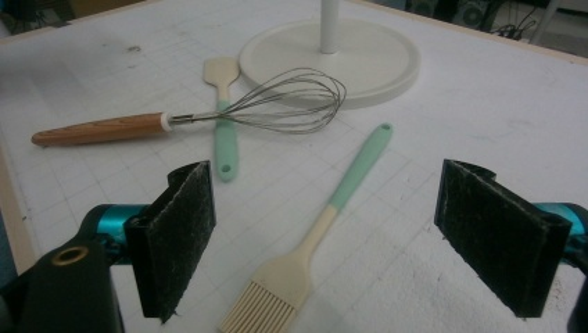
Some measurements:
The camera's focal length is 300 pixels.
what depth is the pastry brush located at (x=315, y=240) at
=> The pastry brush located at (x=315, y=240) is at a depth of 7 inches.
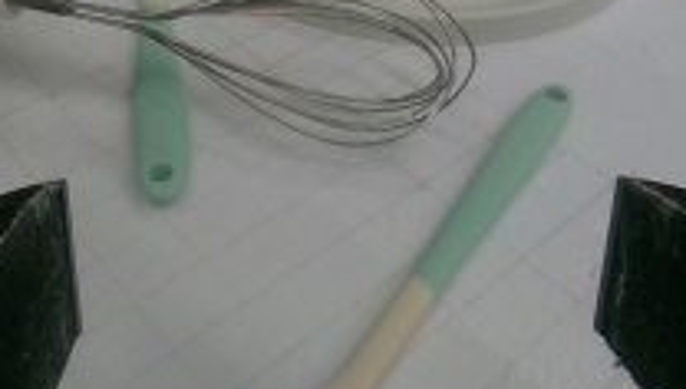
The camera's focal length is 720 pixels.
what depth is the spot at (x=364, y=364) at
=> The spot at (x=364, y=364) is at a depth of 7 inches.
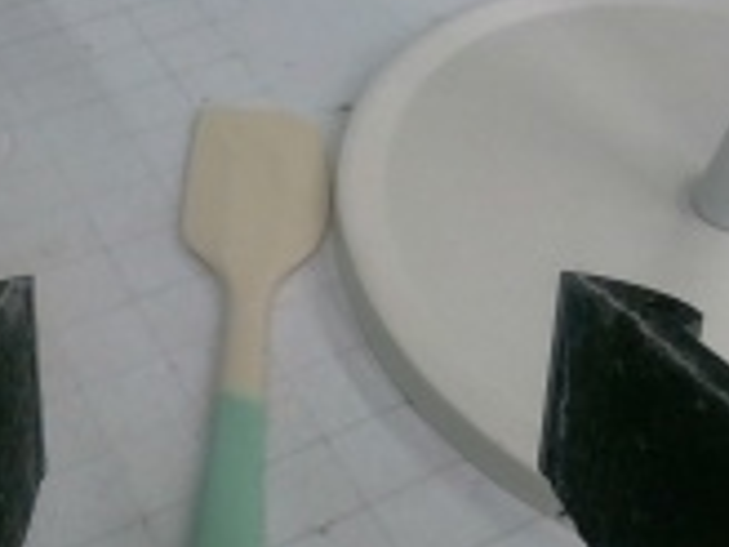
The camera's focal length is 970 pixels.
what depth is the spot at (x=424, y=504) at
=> The spot at (x=424, y=504) is at a depth of 9 inches.
